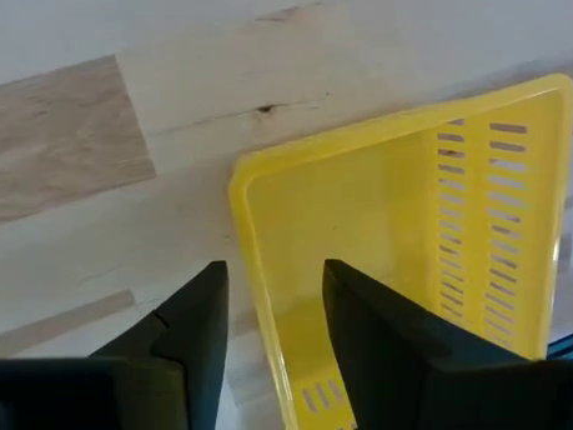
[request] How far past the fingertips, in the pointing direction, is the yellow basket at (x=410, y=218) in centimeters? A rough figure will do. Number only.
[reply] 9
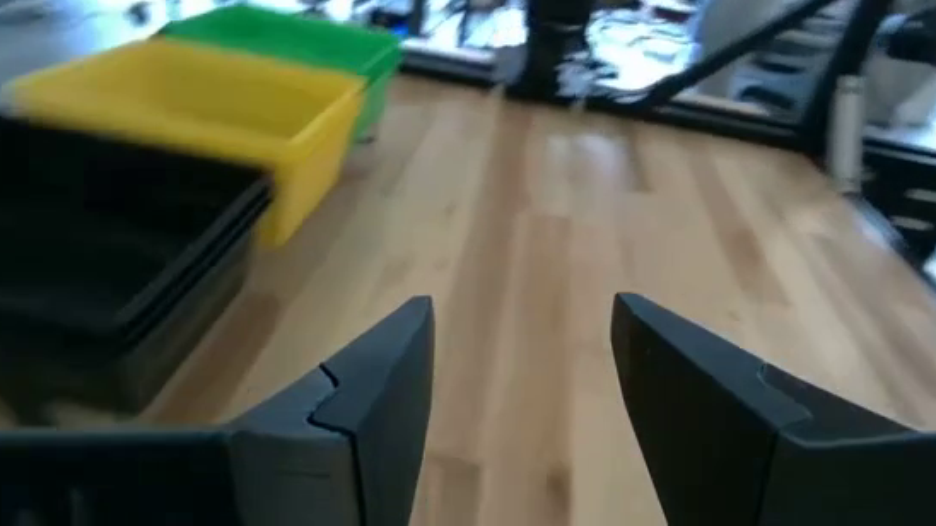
[request] How far past the fingertips, in the pointing direction, is the black baskets at (x=74, y=253) in centimeters? A rough figure will do. Number only.
[reply] 16
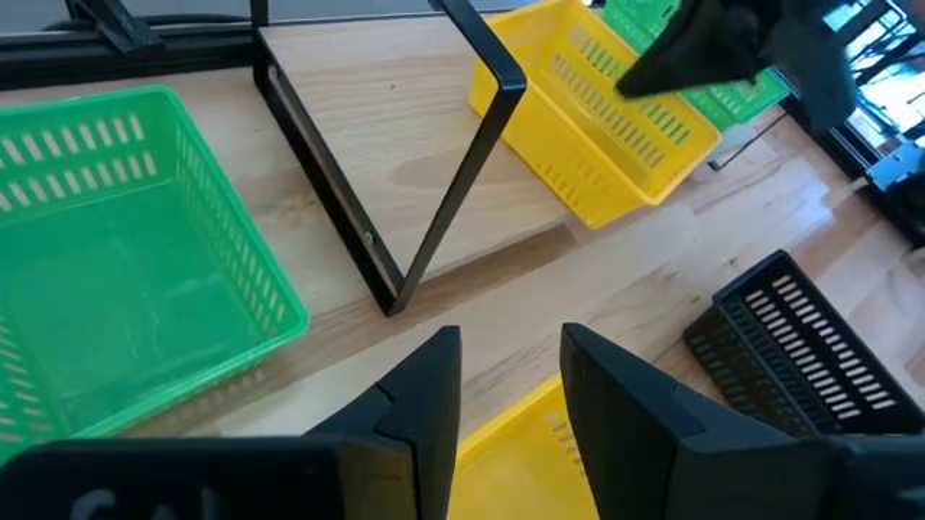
[request] How far past the fingertips, in the pointing direction, is the yellow basket at (x=593, y=122) in centimeters? A rough figure will do. Number only.
[reply] 30
